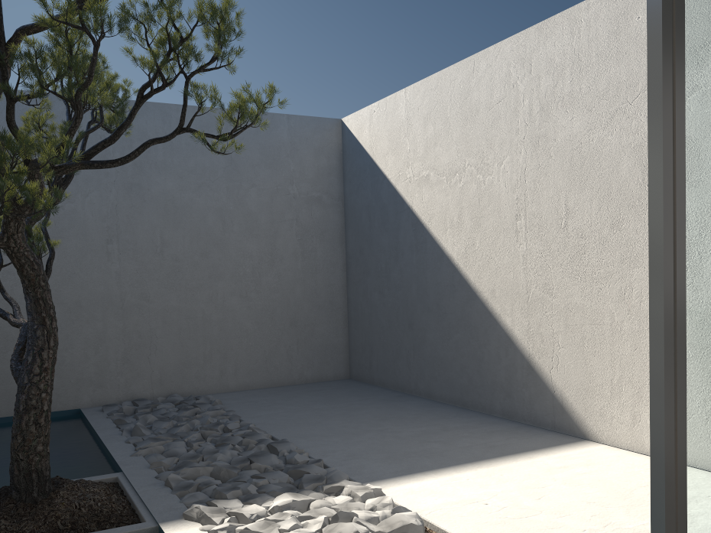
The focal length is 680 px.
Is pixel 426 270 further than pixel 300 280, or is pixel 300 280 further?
pixel 300 280

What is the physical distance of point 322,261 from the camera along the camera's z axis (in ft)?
23.3

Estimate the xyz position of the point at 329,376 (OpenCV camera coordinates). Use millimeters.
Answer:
(-271, 1165, 7099)

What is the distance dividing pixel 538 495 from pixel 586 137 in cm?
227

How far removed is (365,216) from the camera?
6821 mm

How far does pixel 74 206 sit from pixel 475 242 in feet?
11.5

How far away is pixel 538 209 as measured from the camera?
4.67 meters

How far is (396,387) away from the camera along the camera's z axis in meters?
6.36

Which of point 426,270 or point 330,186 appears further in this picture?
point 330,186

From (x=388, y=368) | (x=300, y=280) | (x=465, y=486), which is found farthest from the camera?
(x=300, y=280)

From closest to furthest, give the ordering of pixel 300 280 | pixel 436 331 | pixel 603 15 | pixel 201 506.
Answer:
1. pixel 201 506
2. pixel 603 15
3. pixel 436 331
4. pixel 300 280

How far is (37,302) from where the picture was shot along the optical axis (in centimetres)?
320

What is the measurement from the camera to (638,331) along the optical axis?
3.94 m

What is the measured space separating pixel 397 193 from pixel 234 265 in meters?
1.75

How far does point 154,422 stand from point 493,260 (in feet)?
9.29

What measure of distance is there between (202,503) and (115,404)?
2.92 metres

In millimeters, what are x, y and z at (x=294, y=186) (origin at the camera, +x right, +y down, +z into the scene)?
(-620, -815, 6976)

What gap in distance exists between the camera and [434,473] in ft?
12.0

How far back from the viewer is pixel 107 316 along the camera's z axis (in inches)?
239

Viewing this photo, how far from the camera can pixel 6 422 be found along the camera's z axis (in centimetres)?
567

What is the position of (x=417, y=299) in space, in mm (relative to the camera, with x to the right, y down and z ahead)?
(549, 294, 6019)

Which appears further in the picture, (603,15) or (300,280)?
(300,280)

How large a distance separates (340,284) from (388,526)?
14.7 ft
